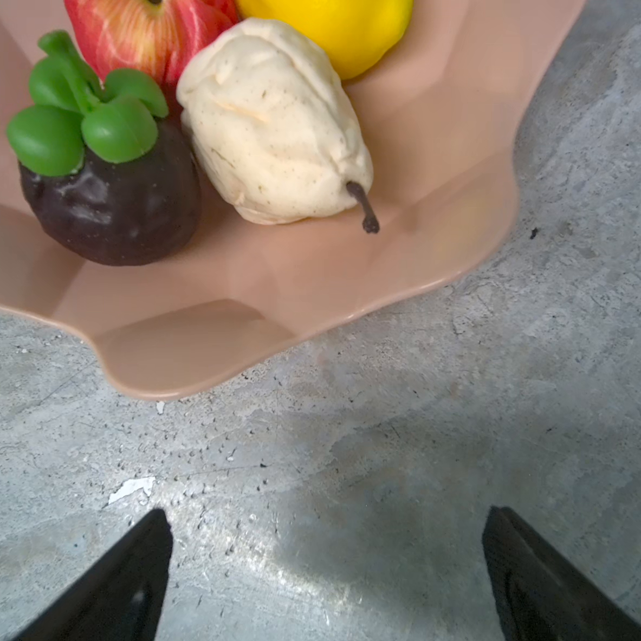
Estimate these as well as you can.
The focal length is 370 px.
**how far till the fingertips are even with the red apple
I need it in cm.**
9.5 cm

**closest to fingertips? the yellow lemon / the salmon-pink fruit bowl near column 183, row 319**
The salmon-pink fruit bowl

**which way to nudge the arm for the red apple, left or right**
Left

**Does the robot need to move its hand up or down, as its camera sees things, to point at the red apple?**
Up

